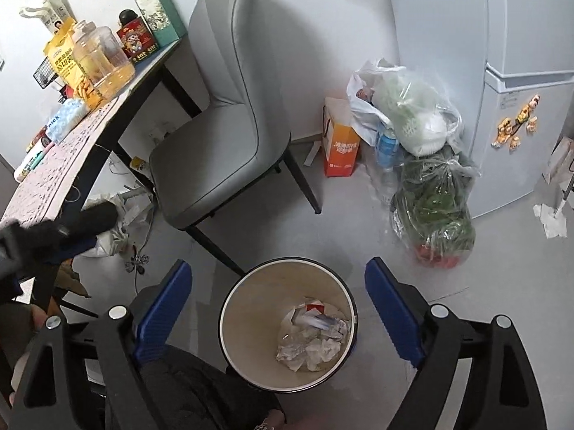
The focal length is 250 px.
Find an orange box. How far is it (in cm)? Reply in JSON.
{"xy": [340, 138], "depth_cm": 89.2}
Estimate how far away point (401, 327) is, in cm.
7.5
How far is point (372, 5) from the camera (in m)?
0.669
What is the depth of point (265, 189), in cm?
114.2
